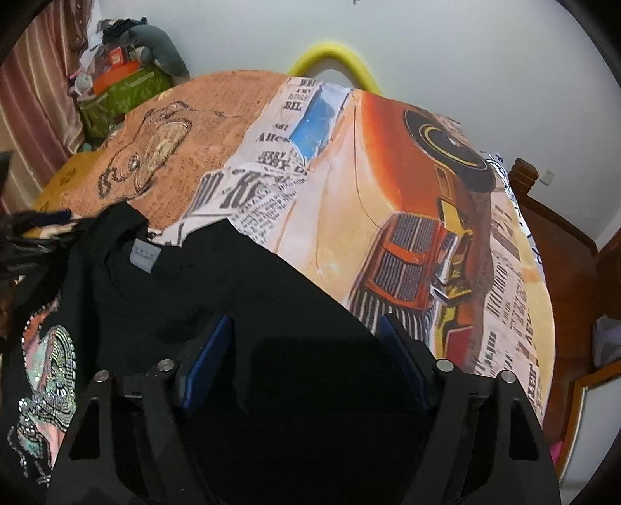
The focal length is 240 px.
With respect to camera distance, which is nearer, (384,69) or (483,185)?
(483,185)

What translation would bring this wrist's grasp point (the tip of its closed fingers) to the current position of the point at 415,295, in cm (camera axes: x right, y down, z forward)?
(7.8, -1.0, 2.5)

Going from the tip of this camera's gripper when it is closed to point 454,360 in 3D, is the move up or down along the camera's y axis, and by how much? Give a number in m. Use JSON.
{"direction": "down", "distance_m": 0.028}

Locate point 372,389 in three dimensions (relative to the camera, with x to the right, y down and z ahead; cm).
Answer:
(3.3, 6.1, 9.7)

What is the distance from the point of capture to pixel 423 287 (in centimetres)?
16.1

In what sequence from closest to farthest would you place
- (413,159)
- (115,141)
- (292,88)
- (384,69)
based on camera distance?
(413,159), (292,88), (115,141), (384,69)

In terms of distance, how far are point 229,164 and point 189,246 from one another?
0.464 feet

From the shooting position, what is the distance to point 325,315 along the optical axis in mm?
116

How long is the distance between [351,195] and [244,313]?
164 mm

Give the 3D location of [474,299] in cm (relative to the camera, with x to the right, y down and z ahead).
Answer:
(13.7, 3.3, 15.4)

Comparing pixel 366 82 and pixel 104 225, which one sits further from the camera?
pixel 366 82

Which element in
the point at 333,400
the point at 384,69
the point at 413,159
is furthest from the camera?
the point at 384,69

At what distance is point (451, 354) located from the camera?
0.404ft

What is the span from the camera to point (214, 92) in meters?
0.352

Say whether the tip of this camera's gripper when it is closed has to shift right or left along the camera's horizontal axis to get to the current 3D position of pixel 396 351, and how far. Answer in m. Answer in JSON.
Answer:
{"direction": "right", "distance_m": 0.039}

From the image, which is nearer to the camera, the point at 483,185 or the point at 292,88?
the point at 483,185

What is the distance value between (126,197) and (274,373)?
0.370 meters

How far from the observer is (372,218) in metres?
0.212

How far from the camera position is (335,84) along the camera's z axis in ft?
1.042

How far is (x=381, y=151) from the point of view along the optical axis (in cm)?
25.7

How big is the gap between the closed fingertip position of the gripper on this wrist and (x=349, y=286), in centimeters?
3.3

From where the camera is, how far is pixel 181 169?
0.859 ft

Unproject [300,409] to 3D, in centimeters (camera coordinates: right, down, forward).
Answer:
(-0.1, 7.0, 9.5)

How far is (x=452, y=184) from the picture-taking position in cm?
22.8

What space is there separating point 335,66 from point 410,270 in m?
1.068

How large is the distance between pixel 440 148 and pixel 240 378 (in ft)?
1.070

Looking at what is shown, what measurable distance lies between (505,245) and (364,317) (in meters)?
0.198
